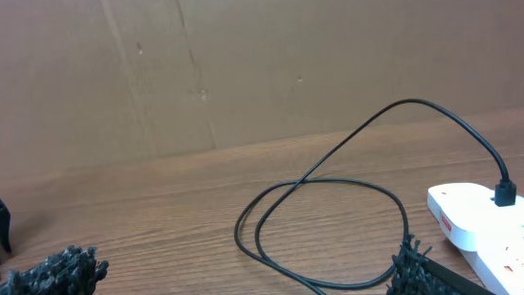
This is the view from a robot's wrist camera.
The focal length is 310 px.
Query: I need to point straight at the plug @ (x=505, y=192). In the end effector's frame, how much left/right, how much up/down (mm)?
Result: right: 223 mm; down: 72 mm
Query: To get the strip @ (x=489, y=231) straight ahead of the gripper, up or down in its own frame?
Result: down
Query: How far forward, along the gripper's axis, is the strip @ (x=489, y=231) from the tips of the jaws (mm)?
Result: 141 mm
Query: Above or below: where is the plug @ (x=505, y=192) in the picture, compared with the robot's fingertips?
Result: above
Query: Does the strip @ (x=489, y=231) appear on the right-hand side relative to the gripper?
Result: yes
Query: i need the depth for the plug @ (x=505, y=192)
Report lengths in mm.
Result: 266 mm
